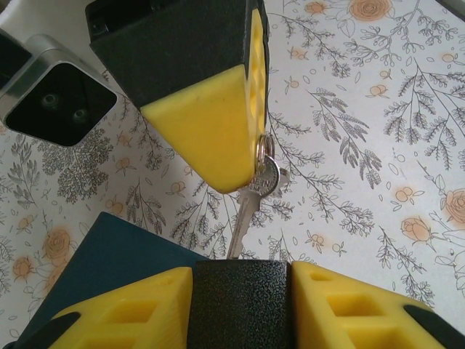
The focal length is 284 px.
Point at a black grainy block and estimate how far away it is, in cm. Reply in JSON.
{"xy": [241, 302], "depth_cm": 8.1}
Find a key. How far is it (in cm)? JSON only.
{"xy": [249, 207], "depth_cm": 10.4}
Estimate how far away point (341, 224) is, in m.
0.217
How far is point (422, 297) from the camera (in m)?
0.187
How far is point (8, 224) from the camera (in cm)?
29.1
